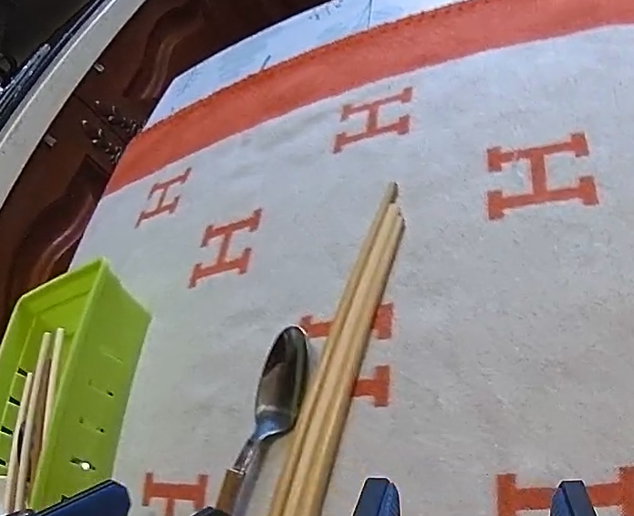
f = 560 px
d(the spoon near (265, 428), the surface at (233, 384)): 40 millimeters
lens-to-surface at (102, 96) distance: 675 millimeters
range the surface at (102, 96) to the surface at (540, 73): 581 millimeters
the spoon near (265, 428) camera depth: 220 millimeters
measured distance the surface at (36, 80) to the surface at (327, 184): 553 millimeters
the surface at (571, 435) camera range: 155 millimeters
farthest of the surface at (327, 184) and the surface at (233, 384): the surface at (327, 184)
